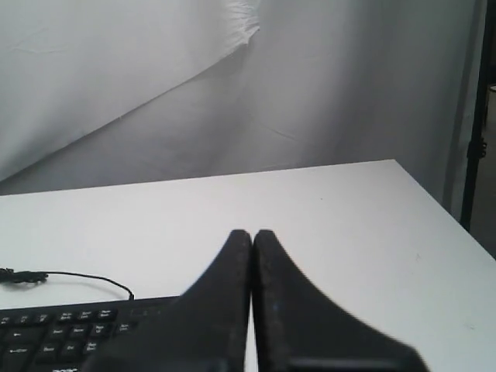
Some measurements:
How distant is the keyboard located at (52, 339) from the gripper fingertips, in cm? Format: JSON
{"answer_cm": 32.1}
